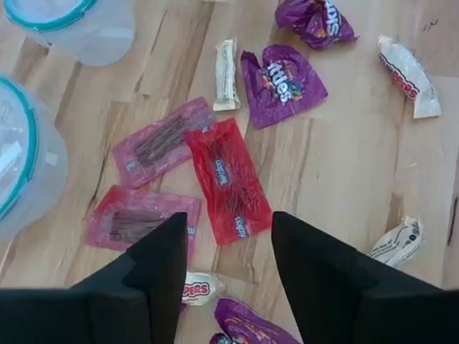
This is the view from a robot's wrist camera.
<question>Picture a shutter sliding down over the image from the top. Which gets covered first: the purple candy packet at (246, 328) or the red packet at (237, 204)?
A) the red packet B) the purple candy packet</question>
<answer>A</answer>
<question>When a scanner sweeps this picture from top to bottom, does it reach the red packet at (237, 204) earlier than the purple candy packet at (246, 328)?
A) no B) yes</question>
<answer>B</answer>
